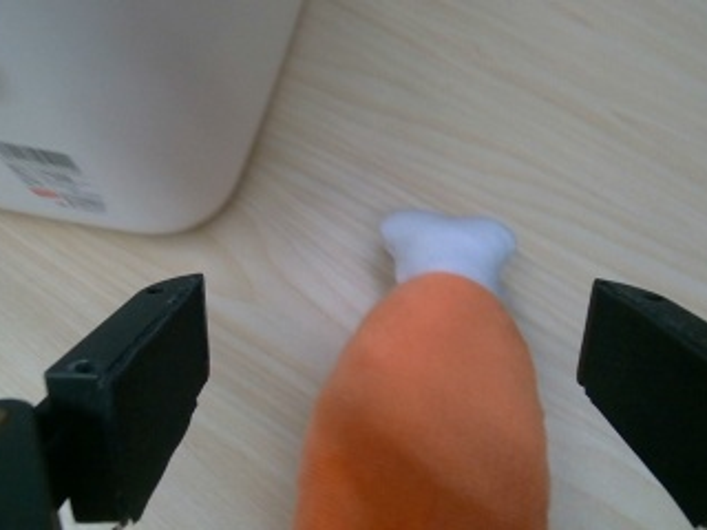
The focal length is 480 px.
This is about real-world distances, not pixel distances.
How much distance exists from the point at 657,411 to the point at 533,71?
0.228 metres

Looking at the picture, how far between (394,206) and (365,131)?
0.044 m

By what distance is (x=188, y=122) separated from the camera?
0.486ft

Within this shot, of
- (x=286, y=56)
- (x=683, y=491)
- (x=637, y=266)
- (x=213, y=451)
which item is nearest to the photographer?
(x=683, y=491)

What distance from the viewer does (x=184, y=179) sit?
0.541 ft

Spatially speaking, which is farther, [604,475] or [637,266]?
[637,266]

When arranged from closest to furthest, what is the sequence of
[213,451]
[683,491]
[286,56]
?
1. [683,491]
2. [213,451]
3. [286,56]

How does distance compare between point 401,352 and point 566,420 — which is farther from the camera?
point 566,420

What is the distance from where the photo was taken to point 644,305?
0.269 feet

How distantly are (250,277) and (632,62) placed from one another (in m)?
0.241

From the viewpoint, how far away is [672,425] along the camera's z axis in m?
0.074

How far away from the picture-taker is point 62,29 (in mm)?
102

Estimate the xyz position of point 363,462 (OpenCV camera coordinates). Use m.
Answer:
(0.003, 0.052, 0.126)

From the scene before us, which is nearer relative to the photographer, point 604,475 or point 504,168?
point 604,475

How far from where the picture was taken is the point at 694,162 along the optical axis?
0.241 m

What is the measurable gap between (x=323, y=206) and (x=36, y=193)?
109mm

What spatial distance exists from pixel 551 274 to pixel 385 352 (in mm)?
103

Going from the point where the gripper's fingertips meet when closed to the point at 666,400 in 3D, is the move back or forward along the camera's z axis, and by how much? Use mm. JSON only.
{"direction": "back", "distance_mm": 37}

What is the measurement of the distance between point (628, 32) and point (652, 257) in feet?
0.487

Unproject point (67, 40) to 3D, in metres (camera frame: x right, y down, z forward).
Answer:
(-0.064, -0.050, 0.105)

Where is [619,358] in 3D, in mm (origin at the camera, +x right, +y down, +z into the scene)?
(47, 17, 86)

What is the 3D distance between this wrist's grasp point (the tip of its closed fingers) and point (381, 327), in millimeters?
38

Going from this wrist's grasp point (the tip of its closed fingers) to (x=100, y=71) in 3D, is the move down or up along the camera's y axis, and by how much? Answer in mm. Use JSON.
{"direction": "up", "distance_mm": 53}

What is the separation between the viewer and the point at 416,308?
151mm

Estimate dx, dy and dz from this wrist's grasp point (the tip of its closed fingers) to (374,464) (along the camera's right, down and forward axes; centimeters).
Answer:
(-0.2, 4.6, 1.3)

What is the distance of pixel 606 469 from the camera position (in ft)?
0.576

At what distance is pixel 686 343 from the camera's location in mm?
72
